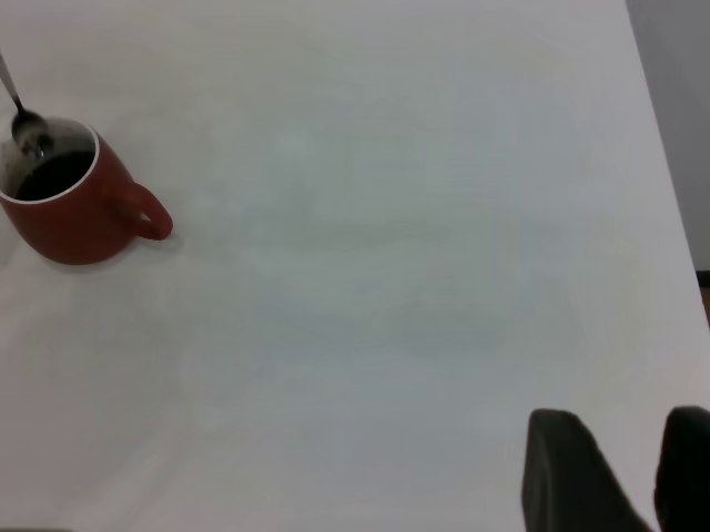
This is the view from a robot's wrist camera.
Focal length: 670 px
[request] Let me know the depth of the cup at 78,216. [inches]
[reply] Somewhere near 20.0 in.
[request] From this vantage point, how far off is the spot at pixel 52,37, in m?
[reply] The spot at pixel 52,37 sits about 0.689 m away.
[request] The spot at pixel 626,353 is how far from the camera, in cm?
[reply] It's 50.2 cm away.
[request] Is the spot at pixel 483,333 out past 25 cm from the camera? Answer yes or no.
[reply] yes
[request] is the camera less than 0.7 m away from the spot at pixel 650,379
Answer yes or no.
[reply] yes
